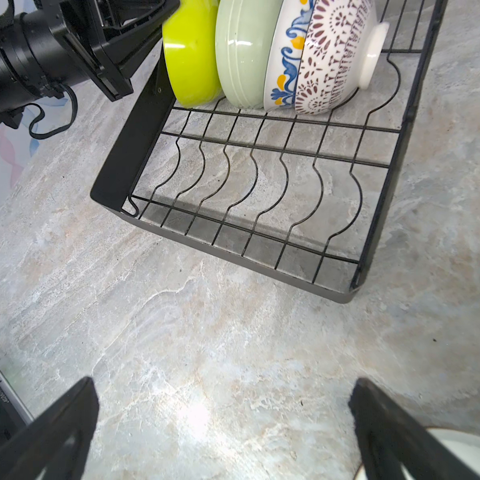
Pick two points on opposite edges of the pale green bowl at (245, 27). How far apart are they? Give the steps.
Physical span ≈ 5.1 cm
Edges: (215, 45), (269, 55)
Span in the image = √((269 − 215)² + (55 − 45)²) = 55 px
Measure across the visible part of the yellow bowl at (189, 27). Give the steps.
Physical span ≈ 4.8 cm
Edges: (164, 54), (215, 52)
Span in the image = √((215 − 164)² + (54 − 52)²) = 51 px
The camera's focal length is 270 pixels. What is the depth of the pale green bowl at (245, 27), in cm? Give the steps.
Distance from the camera = focal length × physical span / span in the image = 270 × 5.1 / 55 = 25.0 cm
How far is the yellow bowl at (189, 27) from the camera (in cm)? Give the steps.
Distance from the camera = focal length × physical span / span in the image = 270 × 4.8 / 51 = 25.4 cm
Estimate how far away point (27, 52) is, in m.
0.230
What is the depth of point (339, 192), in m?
0.278
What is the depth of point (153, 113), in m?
0.360
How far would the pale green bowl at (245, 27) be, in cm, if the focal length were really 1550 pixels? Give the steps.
Distance from the camera = focal length × physical span / span in the image = 1550 × 5.1 / 55 = 143.7 cm
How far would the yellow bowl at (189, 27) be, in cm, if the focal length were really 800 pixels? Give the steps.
Distance from the camera = focal length × physical span / span in the image = 800 × 4.8 / 51 = 75.3 cm
